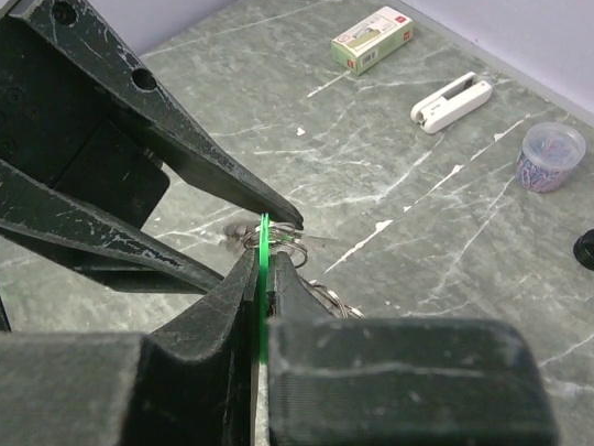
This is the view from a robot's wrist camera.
the surface at [3, 148] distance from viewpoint ... 148 millimetres
estimated depth of the surface at [548, 337] ... 426 millimetres
the surface at [439, 10] camera range ... 659 millimetres
lens-to-surface at [249, 143] distance ... 591 millimetres
